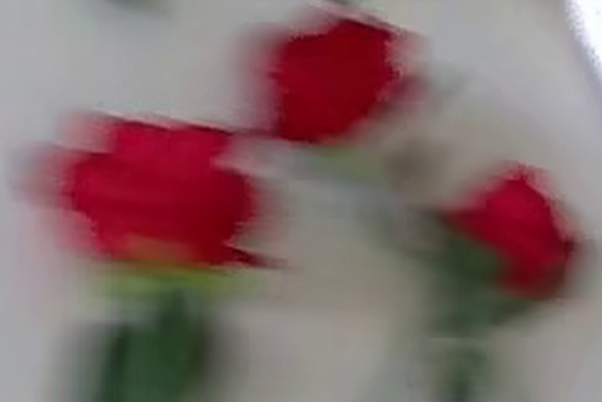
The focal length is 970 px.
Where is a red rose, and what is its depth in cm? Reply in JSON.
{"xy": [534, 245], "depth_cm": 55.0}
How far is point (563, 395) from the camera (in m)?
0.606
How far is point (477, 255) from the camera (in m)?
0.534
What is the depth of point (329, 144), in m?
0.487
